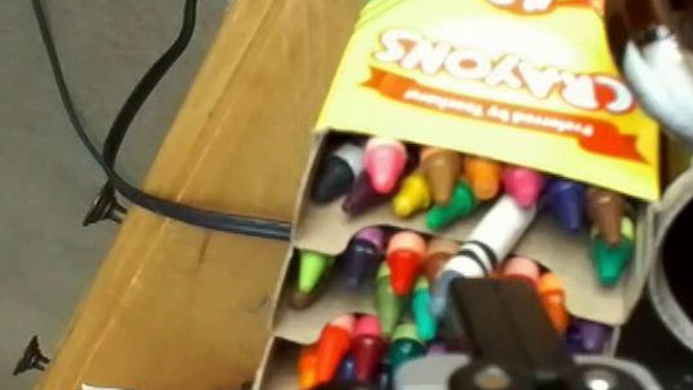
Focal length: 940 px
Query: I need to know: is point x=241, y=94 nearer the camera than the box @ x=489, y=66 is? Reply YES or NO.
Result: NO.
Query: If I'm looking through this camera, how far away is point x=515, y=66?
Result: Approx. 22.1 centimetres.
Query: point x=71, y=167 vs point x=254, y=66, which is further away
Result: Point x=71, y=167.
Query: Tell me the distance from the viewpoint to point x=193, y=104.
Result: Approx. 32.9 centimetres.
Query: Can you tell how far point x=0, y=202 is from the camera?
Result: Approx. 158.6 centimetres.
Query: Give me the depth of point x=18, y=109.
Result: Approx. 143.4 centimetres.
